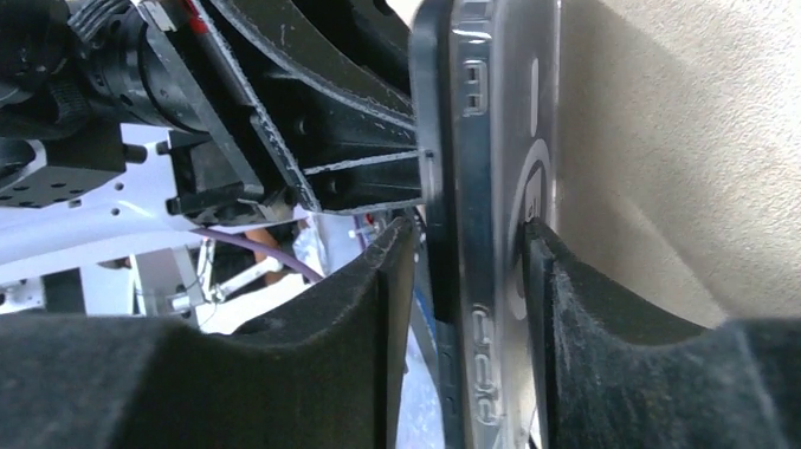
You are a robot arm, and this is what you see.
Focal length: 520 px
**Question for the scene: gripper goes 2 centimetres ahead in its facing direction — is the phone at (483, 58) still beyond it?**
nope

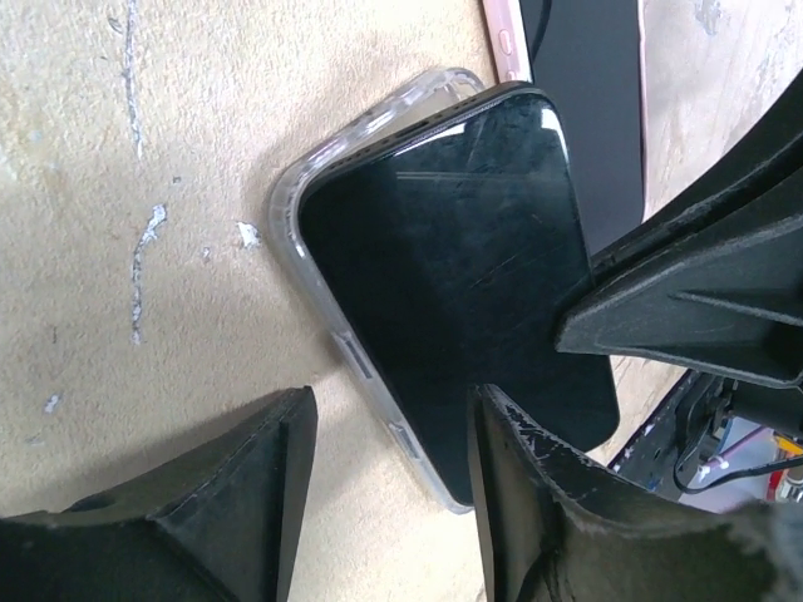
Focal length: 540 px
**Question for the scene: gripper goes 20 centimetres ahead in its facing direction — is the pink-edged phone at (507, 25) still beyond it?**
nope

